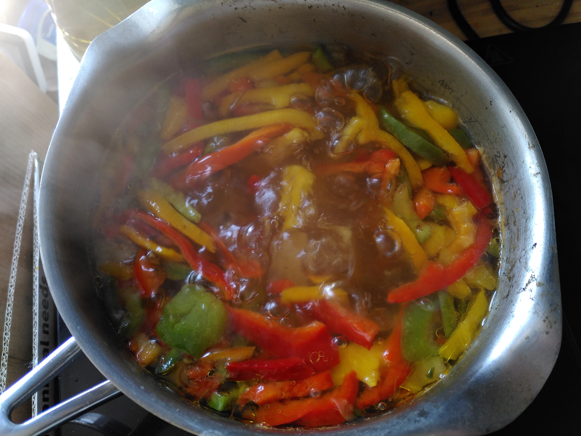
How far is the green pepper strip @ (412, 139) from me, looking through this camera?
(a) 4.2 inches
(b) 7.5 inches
(b) 7.5 inches
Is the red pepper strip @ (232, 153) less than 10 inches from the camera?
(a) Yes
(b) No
(a) Yes
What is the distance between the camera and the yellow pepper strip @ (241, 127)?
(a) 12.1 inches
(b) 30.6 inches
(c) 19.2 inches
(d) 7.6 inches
(d) 7.6 inches
